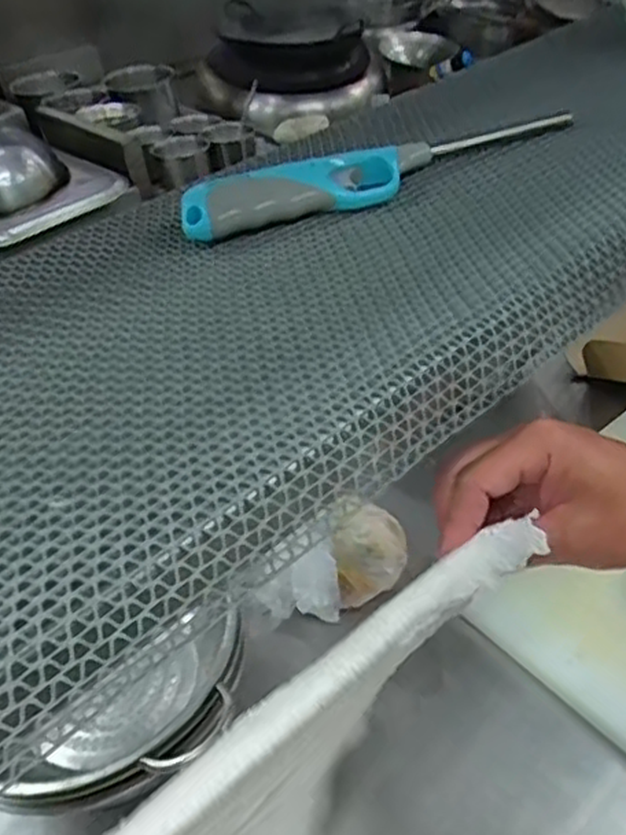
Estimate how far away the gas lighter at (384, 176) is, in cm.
46.6
